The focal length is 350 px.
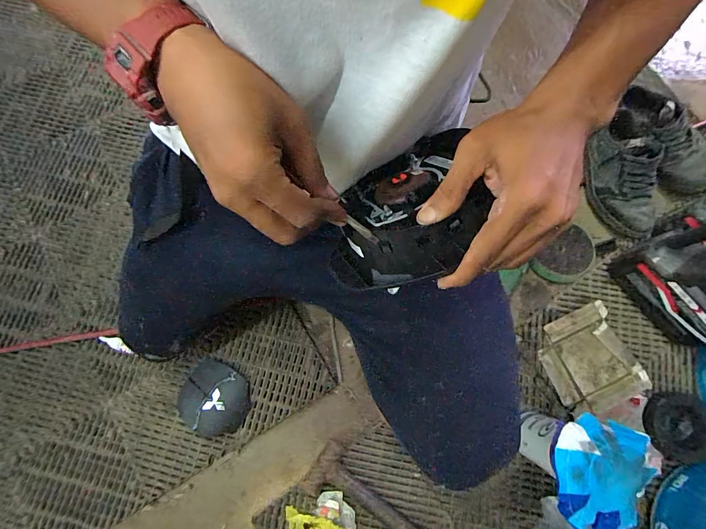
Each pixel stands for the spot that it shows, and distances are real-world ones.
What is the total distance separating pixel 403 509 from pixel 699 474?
511 mm

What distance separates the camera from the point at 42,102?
84.8 cm

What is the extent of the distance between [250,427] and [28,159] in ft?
2.593

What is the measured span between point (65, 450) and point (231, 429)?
31.6 centimetres

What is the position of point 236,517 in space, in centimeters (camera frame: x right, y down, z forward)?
(-21.5, 46.8, 64.8)

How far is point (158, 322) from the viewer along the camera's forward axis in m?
0.543

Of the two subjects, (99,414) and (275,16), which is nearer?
(275,16)

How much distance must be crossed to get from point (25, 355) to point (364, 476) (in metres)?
0.708

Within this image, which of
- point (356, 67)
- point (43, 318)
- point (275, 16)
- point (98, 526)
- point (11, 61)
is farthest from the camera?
point (11, 61)

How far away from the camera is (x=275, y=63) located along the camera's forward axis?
0.767ft

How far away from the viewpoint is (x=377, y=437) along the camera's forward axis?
66.8 cm

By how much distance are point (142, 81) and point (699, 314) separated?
848 mm

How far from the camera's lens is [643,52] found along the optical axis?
0.854ft

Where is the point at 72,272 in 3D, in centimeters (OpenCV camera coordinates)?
(-59.3, 1.6, 74.0)

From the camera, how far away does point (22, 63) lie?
2.880 feet

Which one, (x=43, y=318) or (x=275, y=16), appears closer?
(x=275, y=16)

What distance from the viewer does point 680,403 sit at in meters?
0.671

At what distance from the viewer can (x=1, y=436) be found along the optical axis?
0.674 meters

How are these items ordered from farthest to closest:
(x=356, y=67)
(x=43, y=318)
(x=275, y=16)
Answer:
1. (x=43, y=318)
2. (x=356, y=67)
3. (x=275, y=16)

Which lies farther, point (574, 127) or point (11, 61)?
point (11, 61)

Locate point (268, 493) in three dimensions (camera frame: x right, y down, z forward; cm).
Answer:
(-15.9, 43.0, 65.7)

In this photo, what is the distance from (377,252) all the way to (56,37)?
111.7 centimetres

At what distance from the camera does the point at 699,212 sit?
67.1 centimetres
